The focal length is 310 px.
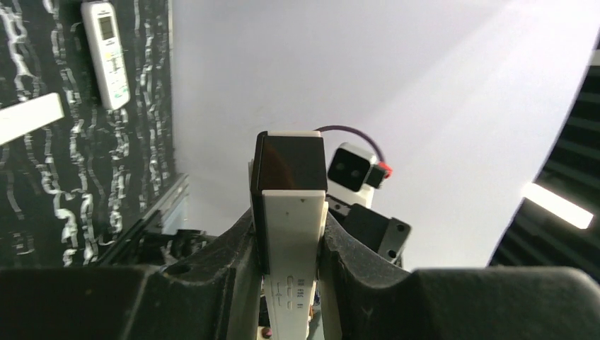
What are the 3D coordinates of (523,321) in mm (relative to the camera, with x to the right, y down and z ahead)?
(23, 15, 30)

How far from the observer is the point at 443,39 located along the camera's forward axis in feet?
2.32

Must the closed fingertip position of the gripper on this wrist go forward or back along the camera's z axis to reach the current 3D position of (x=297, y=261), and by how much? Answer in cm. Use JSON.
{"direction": "back", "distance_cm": 3.2}

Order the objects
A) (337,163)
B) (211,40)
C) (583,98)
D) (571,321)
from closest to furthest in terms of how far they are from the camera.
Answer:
(571,321)
(337,163)
(211,40)
(583,98)

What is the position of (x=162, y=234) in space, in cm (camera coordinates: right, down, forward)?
(-25.7, 12.0, 59.2)

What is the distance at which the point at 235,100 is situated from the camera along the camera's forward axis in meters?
0.76

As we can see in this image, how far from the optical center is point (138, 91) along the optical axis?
1.729ft

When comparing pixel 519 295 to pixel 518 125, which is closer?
pixel 519 295

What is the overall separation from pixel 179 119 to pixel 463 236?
2.852 ft

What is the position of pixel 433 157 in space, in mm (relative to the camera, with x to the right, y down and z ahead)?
(370, -41, 812)

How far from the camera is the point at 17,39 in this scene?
0.28 meters

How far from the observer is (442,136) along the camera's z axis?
2.589ft

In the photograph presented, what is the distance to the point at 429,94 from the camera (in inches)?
29.60

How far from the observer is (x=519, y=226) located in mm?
2502

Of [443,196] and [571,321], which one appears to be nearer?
[571,321]

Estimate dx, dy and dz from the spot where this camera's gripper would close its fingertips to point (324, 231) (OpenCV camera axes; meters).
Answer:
(0.013, 0.002, -0.043)

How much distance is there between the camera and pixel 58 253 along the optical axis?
0.36 meters

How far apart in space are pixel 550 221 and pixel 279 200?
2.85 m

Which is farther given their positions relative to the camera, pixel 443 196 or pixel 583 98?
pixel 583 98

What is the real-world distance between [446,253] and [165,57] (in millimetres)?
923

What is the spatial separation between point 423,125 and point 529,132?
28.0 centimetres

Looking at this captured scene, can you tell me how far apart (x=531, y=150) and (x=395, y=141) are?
1.193ft

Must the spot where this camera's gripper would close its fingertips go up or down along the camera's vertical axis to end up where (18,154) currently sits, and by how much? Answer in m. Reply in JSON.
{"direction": "up", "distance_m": 0.035}

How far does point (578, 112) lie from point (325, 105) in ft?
7.49

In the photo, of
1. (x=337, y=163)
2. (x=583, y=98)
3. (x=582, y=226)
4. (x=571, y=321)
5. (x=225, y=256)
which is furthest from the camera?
(x=583, y=98)

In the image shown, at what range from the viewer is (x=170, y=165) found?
723 millimetres

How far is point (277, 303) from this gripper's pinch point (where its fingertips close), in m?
0.04
